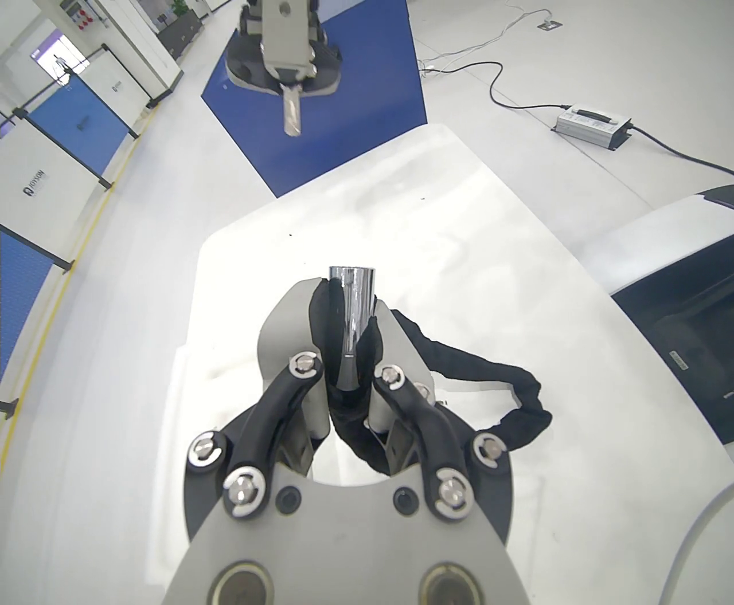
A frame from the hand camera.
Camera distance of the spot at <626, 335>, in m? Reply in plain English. 0.26 metres or so.
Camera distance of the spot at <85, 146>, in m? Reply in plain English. Around 3.24 metres.
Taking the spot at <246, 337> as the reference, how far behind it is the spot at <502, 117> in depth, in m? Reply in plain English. It's 0.96 metres deeper.
